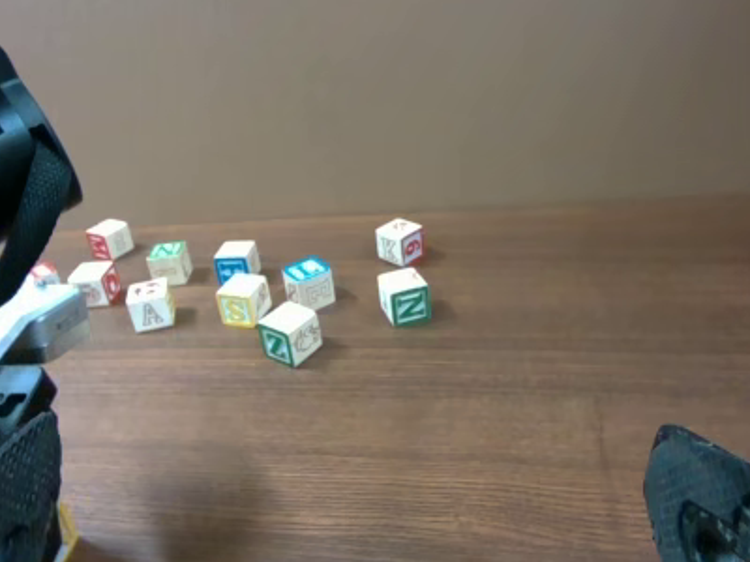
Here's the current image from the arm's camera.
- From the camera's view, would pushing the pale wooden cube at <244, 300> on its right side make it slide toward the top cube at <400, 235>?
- No.
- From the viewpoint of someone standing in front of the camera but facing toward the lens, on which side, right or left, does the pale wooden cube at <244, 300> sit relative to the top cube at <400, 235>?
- Right.
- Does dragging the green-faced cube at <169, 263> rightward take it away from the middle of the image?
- No.
